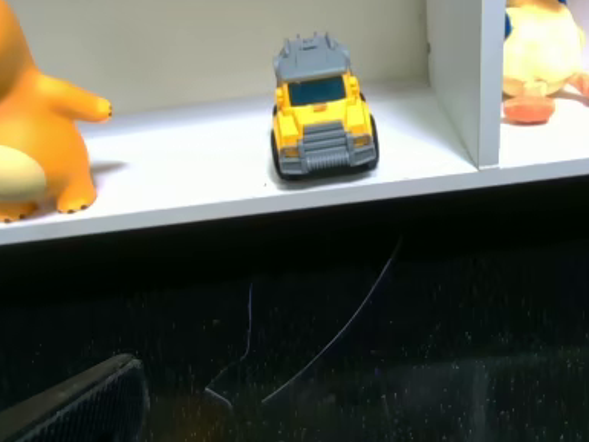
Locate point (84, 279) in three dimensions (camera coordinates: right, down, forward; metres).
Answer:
(-0.177, 0.050, 0.444)

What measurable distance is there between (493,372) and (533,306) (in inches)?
2.60

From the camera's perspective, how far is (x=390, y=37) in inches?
16.97

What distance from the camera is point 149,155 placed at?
0.388m

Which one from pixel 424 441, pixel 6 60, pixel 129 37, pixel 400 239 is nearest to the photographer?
pixel 424 441

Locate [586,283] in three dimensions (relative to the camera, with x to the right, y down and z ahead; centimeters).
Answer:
(20.6, 4.4, 32.5)

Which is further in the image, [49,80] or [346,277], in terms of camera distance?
[346,277]

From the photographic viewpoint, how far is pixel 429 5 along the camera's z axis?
389 mm

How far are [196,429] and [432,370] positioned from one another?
14.1 cm

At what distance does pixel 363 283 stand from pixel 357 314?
3.4 centimetres

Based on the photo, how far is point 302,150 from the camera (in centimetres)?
27.9

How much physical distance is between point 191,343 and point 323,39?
0.218 metres

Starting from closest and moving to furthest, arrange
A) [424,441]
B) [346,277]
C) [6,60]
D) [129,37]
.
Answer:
[424,441]
[6,60]
[346,277]
[129,37]

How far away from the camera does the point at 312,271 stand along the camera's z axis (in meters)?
0.396

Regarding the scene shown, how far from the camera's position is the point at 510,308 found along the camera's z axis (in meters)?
0.319

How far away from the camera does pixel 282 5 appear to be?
42.8cm

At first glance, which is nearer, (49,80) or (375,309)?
(49,80)

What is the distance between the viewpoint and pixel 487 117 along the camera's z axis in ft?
0.871

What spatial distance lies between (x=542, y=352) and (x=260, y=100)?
1.024 ft

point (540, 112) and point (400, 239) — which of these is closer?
point (540, 112)

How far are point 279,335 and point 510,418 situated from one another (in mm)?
156

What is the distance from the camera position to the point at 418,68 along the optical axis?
0.441 metres

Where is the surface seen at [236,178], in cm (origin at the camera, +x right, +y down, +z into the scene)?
(-3.6, -2.7, 32.5)
